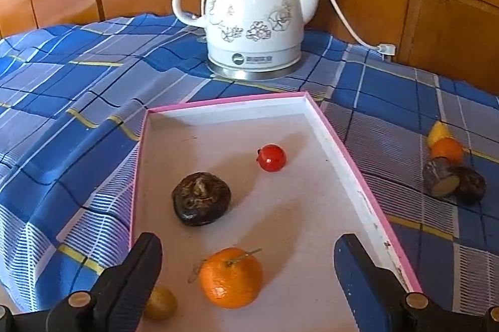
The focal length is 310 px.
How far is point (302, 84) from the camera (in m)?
0.424
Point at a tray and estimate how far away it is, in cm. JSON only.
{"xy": [370, 202], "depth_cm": 23.1}
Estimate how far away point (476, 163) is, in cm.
31.2
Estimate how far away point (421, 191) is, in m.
0.279
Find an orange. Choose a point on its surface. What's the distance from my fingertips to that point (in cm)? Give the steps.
Where the fingertips would meet: at (246, 236), depth ≈ 13.1 cm
Orange: at (230, 277), depth ≈ 18.0 cm
Forward = object depth - fingertip depth = 18.0 - 13.1 = 4.9 cm
Right of the fingertips ≈ -1.0 cm
Down from the fingertips ≈ 4.0 cm
Total distance = sqrt(forward^2 + right^2 + down^2) = sqrt(4.9^2 + (-1.0)^2 + 4.0^2) = 6.4 cm
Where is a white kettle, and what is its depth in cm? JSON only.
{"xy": [250, 16], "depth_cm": 38.2}
